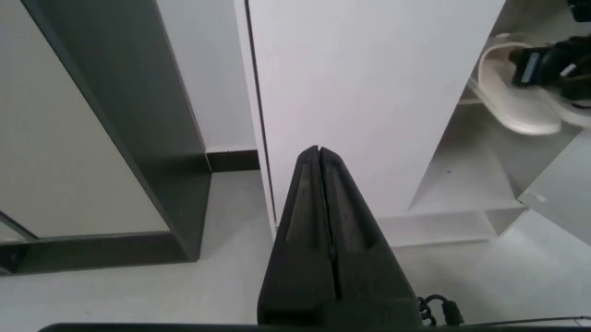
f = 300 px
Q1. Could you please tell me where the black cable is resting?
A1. The black cable is on the floor.

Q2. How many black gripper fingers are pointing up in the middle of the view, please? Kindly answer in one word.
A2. Two

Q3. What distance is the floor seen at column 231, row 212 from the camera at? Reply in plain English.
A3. The image puts the floor seen at column 231, row 212 at a depth of 30 inches.

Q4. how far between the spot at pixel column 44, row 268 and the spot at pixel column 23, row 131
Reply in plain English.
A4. The segment joining the spot at pixel column 44, row 268 and the spot at pixel column 23, row 131 has a length of 17 inches.

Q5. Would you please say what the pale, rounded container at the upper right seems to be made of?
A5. It seems to be made of plastic.

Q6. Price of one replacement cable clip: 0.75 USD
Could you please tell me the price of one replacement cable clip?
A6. 0.75 USD

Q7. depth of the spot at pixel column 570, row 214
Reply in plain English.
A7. The range from the camera to the spot at pixel column 570, row 214 is 21 inches.

